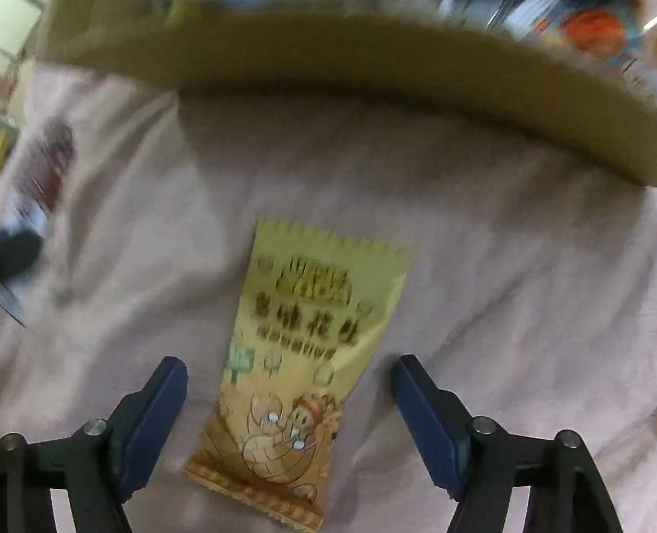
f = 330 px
Comparing the spot at (85, 300) and the spot at (519, 414), the more distant object is the spot at (85, 300).
The spot at (134, 17) and the spot at (101, 239) differ in depth, and the closer of them is the spot at (134, 17).
The spot at (317, 496) and the spot at (101, 239) sit about 6.3 inches from each other.
Going straight from the spot at (60, 419) to the spot at (519, 414) covers 9.2 inches.
Straight-line distance, the spot at (85, 300) to the spot at (389, 136): 6.7 inches.
The distance from the camera to the spot at (60, 419) exceeds that to the spot at (317, 496) by 0.8 inches.
The spot at (389, 136) is at a depth of 4.9 inches.
